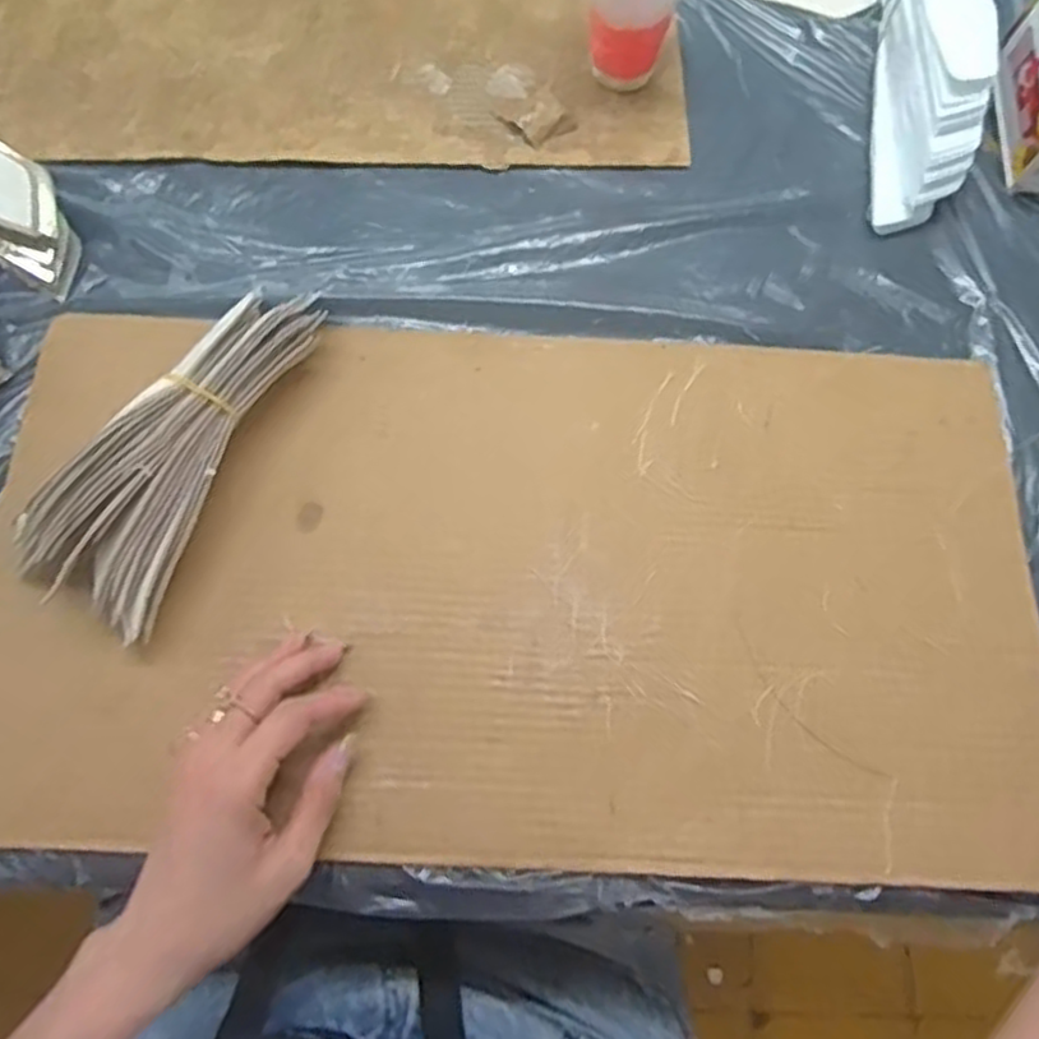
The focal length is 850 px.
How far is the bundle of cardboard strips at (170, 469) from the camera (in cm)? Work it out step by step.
Edge pixels: (311, 295), (117, 638)
True size ≈ 21.3 cm
Apparent size = √((311 − 117)² + (638 − 295)²) = 394 px
Depth = focal length × true size ÷ apparent size = 850 × 21.3 ÷ 394 = 46.0 cm
